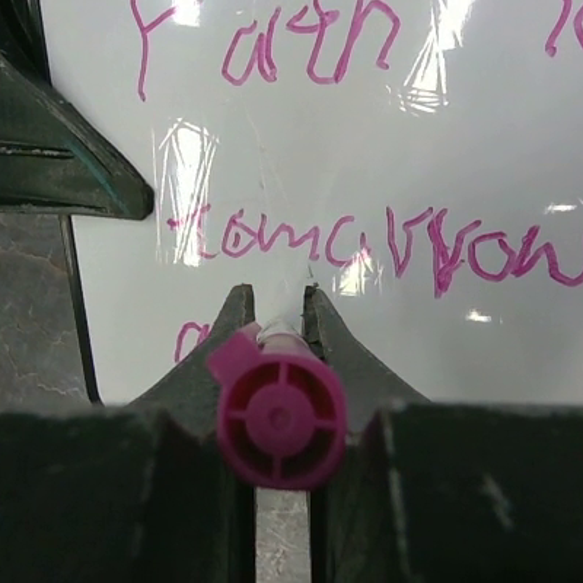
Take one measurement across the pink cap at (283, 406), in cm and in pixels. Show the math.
Actual size ≈ 1.4 cm
Edges: (217, 415), (344, 398)
Apparent size = √((344 - 217)² + (415 - 398)²) = 128 px
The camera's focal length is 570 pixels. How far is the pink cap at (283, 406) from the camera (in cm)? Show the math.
Depth = focal length · actual size / apparent size = 570 · 1.4 / 128 = 6.2 cm
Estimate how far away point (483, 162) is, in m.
0.182
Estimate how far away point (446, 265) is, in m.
0.194
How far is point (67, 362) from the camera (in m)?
0.335
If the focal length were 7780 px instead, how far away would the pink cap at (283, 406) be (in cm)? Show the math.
Depth = focal length · actual size / apparent size = 7780 · 1.4 / 128 = 85.1 cm
